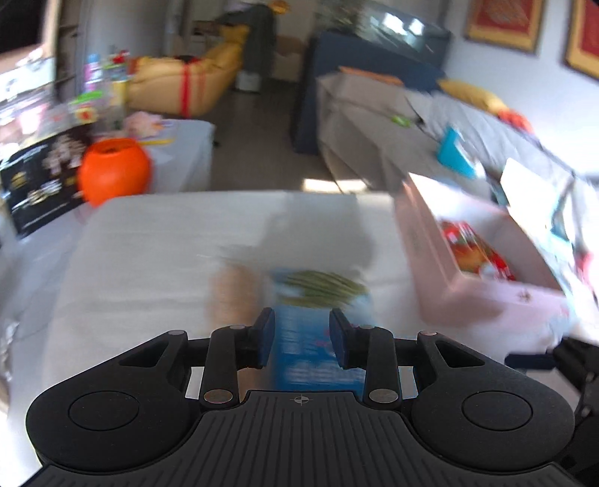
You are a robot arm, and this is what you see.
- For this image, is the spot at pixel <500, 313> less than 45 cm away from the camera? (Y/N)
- Y
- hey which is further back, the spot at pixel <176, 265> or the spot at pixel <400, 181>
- Between the spot at pixel <176, 265> and the spot at pixel <400, 181>, the more distant from the lens is the spot at pixel <400, 181>.
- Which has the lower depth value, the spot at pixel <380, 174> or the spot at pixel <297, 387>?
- Comparing how far the spot at pixel <380, 174> and the spot at pixel <297, 387> are from the camera, the nearer is the spot at pixel <297, 387>.
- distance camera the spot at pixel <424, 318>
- The spot at pixel <424, 318> lies at roughly 25 cm from the camera.
